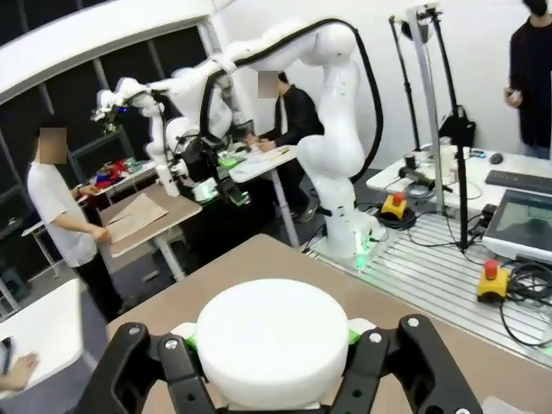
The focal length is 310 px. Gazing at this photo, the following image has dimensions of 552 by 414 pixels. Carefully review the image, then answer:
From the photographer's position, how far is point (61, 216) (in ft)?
4.925

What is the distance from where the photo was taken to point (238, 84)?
4.700m

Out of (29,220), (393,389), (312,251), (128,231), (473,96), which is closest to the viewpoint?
(393,389)

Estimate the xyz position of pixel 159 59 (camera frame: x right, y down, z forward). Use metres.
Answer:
(-1.844, -2.463, 4.386)

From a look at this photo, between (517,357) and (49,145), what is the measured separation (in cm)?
219.2

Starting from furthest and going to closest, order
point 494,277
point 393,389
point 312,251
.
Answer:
point 312,251
point 494,277
point 393,389

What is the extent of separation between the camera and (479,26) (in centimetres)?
168.8

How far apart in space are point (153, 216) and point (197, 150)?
1436mm

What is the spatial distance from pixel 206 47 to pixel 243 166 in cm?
364.4

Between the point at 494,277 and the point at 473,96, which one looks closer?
the point at 494,277

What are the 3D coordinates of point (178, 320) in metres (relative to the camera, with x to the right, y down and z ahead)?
(-0.254, 0.284, 0.763)

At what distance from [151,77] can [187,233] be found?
3.197 metres

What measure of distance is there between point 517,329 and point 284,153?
6.166 ft

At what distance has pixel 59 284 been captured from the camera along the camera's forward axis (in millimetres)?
3387

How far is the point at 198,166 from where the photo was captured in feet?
2.083

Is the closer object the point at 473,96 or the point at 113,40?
the point at 473,96

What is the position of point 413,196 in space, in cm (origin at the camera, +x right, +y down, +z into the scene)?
(53.8, -6.3, 112.4)

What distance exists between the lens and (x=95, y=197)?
3.540m

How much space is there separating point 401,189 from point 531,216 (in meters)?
0.545

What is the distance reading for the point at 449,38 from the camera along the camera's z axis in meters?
1.952

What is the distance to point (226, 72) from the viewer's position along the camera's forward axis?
2.198 ft

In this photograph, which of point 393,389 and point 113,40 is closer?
point 393,389

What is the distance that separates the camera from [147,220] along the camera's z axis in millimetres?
1871
